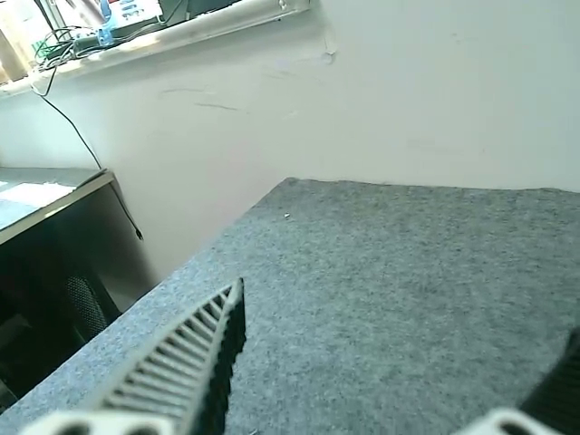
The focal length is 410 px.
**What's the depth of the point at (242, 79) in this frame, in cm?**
around 64.1 cm

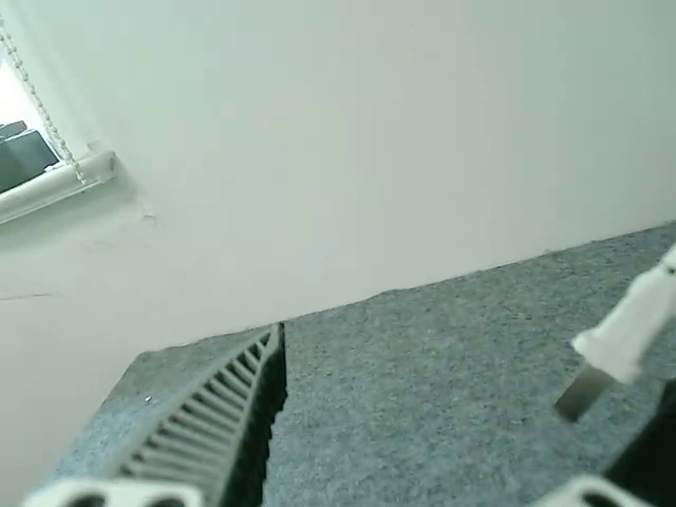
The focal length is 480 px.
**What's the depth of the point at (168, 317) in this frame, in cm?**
around 64.8 cm

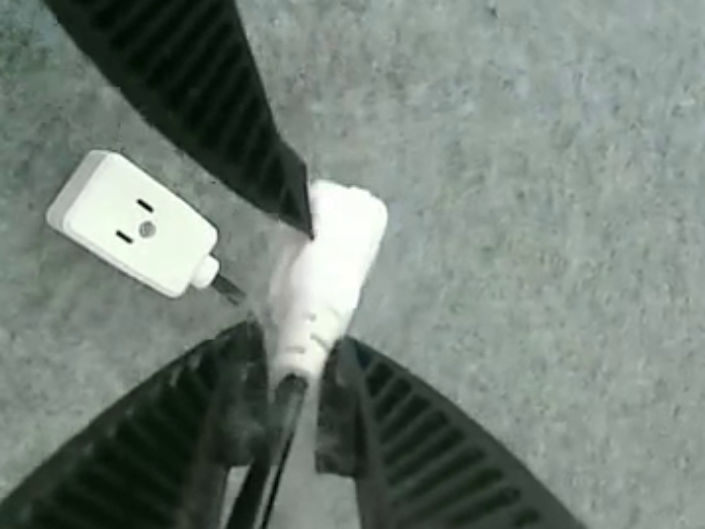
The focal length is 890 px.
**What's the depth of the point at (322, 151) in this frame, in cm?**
around 33.4 cm

